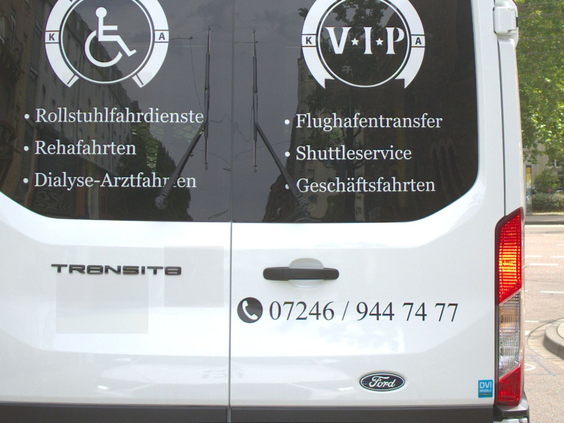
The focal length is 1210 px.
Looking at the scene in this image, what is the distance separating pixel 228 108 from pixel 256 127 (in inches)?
7.6

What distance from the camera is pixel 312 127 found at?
3.90m

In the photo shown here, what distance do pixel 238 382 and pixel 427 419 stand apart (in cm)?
60

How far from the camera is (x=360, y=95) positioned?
388 centimetres

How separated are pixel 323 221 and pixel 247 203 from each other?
246 millimetres

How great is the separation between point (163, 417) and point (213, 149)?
845 millimetres

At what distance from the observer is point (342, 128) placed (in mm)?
3929

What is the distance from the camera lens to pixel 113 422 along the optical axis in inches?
146

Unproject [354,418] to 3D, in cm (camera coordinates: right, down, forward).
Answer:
(22, 63, 372)

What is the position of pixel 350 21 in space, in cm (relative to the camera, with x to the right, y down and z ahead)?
(22, -61, 390)

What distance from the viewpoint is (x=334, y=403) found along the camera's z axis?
3707 millimetres

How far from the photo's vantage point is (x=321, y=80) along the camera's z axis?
3.84m

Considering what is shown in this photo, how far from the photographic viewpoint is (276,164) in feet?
12.2

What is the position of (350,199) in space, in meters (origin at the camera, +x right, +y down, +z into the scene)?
(0.22, -0.04, 3.82)

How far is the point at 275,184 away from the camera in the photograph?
379cm

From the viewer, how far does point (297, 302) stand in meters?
3.76

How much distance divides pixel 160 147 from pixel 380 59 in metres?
0.75

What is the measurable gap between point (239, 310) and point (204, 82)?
0.71m
